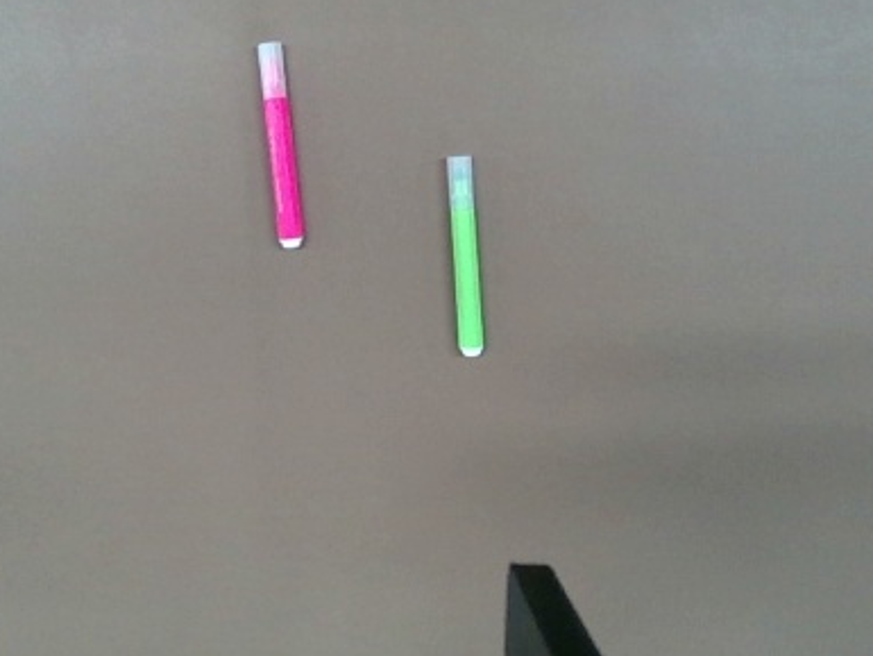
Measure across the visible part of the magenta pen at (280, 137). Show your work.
Actual size ~ 13.5 cm
Opposite edges: (270, 42), (292, 249)
Size in pixels = sqrt((292 - 270)**2 + (249 - 42)**2) = 208 px
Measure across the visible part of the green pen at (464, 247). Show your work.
Actual size ~ 13.4 cm
Opposite edges: (459, 155), (472, 356)
Size in pixels = sqrt((472 - 459)**2 + (356 - 155)**2) = 201 px
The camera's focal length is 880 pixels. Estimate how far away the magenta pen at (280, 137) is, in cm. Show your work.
Depth = focal length * actual size / size in pixels = 880 * 13.5 / 208 = 57.1 cm
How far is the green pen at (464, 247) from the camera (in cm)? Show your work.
Depth = focal length * actual size / size in pixels = 880 * 13.4 / 201 = 58.7 cm
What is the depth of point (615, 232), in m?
0.578
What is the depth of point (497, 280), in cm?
58.5
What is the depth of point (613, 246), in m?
0.580
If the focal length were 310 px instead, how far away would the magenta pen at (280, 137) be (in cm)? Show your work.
Depth = focal length * actual size / size in pixels = 310 * 13.5 / 208 = 20.1 cm
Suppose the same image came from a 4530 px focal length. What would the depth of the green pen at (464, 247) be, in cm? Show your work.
Depth = focal length * actual size / size in pixels = 4530 * 13.4 / 201 = 302.0 cm
